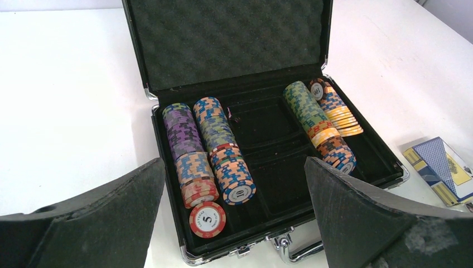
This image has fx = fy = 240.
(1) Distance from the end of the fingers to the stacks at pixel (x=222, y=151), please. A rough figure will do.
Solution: 6 inches
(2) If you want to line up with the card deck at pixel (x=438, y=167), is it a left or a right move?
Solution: right
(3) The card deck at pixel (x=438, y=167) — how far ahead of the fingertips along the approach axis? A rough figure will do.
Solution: 4 inches
